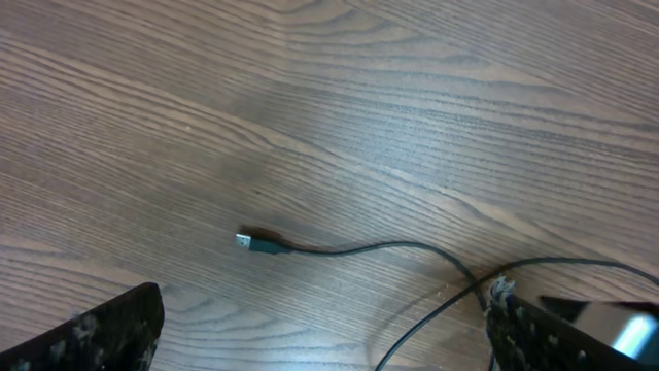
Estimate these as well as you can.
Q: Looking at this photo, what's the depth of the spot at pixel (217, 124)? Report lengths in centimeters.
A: 29.1
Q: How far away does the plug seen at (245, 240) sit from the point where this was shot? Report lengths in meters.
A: 0.292
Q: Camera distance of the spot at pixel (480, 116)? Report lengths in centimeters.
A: 29.9
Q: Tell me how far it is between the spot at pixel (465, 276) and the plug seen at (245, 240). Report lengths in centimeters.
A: 20.4
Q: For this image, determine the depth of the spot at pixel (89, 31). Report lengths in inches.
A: 11.1
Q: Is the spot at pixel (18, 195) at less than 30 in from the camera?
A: yep
